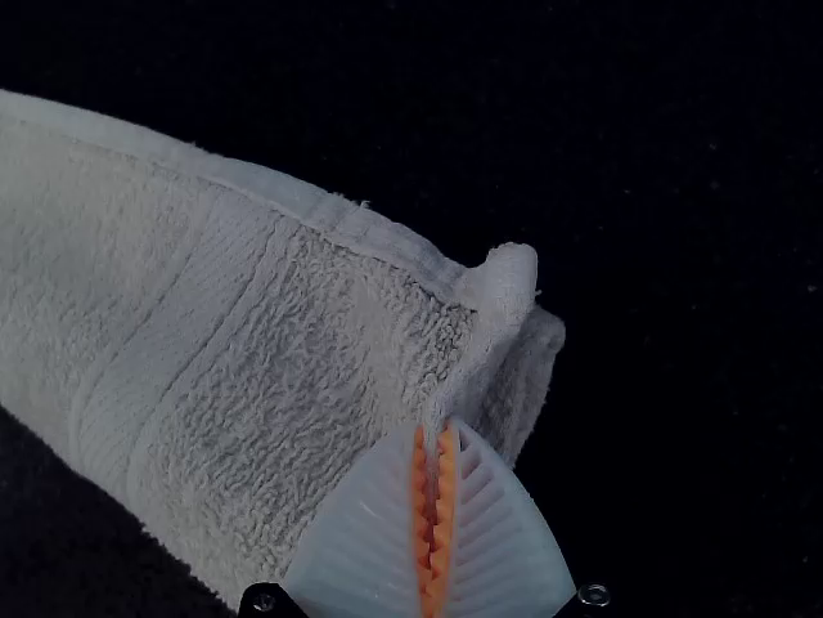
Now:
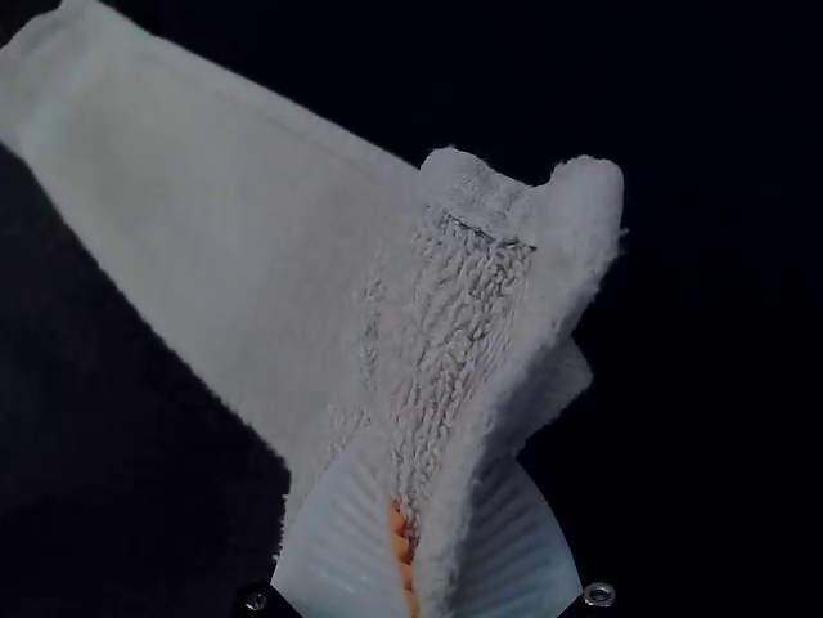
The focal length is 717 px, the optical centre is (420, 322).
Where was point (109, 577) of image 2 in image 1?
out of view
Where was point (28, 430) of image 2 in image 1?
out of view
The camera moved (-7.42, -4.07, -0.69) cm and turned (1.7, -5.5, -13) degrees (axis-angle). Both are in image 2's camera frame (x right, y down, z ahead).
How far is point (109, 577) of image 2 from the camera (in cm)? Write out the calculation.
In image 1: out of view, so can't triangulate
Estimated depth ≈ 25.4 cm
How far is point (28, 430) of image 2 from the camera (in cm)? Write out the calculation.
In image 1: out of view, so can't triangulate
Estimated depth ≈ 29.2 cm
